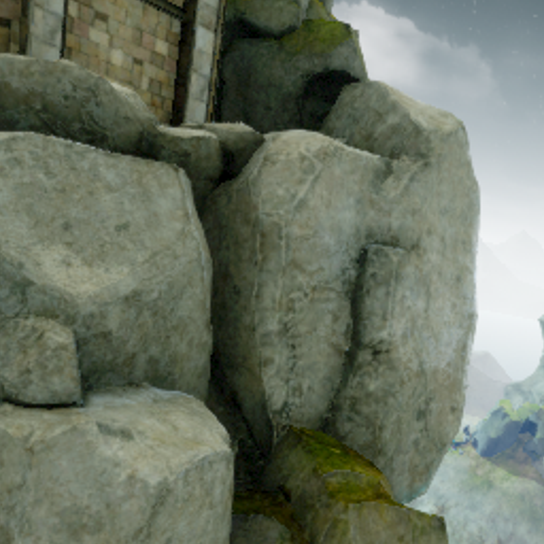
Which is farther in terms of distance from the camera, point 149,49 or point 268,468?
point 149,49

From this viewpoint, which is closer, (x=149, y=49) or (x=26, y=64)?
(x=26, y=64)

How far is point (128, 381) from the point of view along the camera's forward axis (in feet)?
42.7

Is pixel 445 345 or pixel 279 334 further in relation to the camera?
pixel 445 345

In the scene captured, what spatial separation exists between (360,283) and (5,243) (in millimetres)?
7687

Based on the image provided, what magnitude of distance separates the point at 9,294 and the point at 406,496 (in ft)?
35.7

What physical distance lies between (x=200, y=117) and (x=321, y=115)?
443 cm

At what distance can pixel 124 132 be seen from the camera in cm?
1468

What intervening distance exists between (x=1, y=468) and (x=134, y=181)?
228 inches

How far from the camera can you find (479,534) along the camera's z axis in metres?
46.1

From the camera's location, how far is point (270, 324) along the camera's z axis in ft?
49.3

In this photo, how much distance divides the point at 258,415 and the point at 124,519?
18.0 feet

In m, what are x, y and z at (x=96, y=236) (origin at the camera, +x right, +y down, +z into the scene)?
(-3.03, -0.50, 13.21)

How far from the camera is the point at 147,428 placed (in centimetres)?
1128

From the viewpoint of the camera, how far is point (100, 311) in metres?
12.4

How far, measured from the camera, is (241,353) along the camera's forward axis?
15384mm

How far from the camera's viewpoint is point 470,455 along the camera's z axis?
52338 mm

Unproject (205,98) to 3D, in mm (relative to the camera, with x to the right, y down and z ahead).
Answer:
(-1540, -4292, 19116)

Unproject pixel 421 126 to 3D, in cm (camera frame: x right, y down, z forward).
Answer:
(402, -370, 1824)

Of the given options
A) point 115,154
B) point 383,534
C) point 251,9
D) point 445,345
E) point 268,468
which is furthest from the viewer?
point 251,9

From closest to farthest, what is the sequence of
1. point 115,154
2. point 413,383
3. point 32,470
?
1. point 32,470
2. point 115,154
3. point 413,383

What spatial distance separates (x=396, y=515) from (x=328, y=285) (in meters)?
5.47

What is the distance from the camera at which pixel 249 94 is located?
71.0ft
